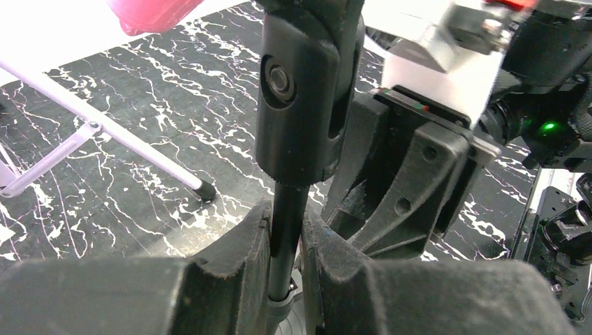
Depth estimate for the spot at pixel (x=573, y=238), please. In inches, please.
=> 15 in.
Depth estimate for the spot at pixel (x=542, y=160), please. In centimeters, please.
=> 22 cm.
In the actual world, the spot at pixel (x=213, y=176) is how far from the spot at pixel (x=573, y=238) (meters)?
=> 0.46 m.
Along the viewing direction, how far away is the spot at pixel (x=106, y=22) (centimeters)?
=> 53 cm.
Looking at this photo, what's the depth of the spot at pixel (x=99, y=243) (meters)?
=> 0.32 m.
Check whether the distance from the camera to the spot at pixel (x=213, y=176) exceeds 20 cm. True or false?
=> True.
